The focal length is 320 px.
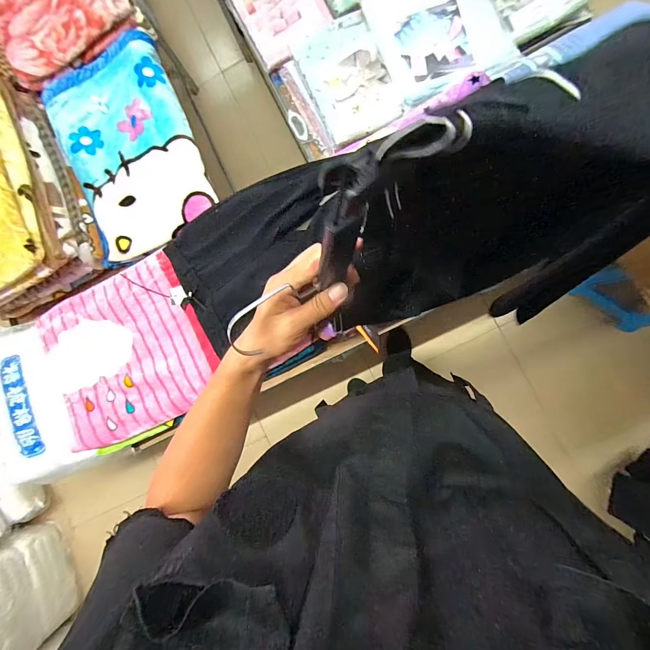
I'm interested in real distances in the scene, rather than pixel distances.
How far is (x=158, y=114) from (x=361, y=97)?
66.7cm

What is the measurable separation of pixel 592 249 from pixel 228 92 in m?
1.826

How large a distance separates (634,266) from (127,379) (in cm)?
164.9

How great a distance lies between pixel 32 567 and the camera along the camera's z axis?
1564 millimetres

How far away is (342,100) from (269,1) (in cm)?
45.0

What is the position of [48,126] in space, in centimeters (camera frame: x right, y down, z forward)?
(-98.8, -70.8, 115.0)

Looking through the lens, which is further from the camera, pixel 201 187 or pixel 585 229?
pixel 201 187

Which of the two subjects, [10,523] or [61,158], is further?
[10,523]

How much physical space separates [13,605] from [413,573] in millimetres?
2154

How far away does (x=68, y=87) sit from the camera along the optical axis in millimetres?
1090

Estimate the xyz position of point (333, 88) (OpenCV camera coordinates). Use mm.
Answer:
(26, -698, 950)

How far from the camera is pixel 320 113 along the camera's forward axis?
98.4 cm

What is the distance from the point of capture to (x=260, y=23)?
105.8 cm

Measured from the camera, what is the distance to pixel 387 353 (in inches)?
57.77

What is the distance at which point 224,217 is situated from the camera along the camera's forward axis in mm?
833

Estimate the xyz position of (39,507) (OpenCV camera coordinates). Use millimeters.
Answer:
(-1473, 945, 1666)

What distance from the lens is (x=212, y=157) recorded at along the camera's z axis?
148.8 centimetres

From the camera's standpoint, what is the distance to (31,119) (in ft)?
3.544

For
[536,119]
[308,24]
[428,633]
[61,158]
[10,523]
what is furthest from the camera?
[10,523]

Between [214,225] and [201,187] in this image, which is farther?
[201,187]

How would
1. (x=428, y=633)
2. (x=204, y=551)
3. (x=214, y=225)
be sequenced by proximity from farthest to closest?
(x=214, y=225), (x=204, y=551), (x=428, y=633)

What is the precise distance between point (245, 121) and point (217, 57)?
13.06 inches

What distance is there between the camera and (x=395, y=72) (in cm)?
92.7
